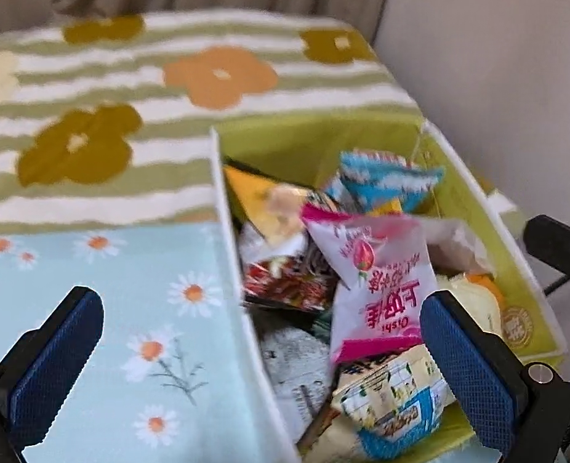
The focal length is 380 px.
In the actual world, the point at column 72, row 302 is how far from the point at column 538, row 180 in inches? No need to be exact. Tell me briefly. Somewhere around 38 inches.
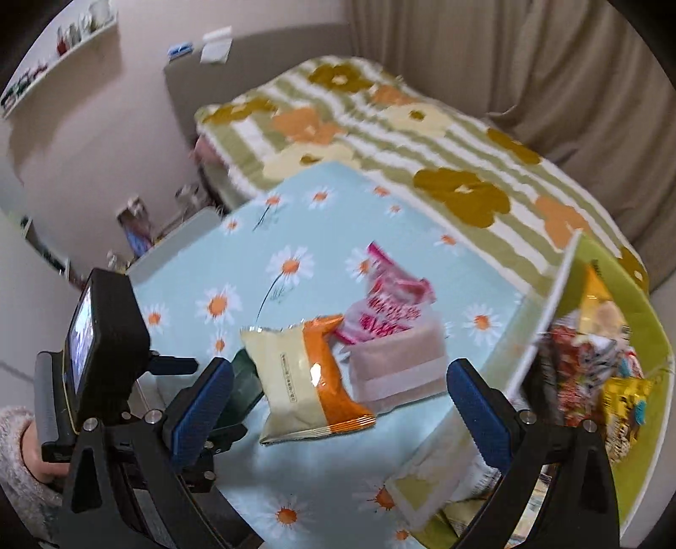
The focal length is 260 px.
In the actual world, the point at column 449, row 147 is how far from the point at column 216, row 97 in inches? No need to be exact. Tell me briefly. Somewhere around 41 inches.
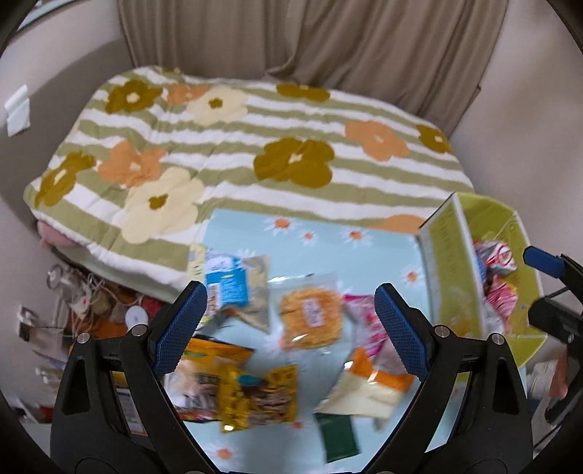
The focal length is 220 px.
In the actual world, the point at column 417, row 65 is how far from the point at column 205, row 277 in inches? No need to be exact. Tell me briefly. Somewhere around 57 inches.
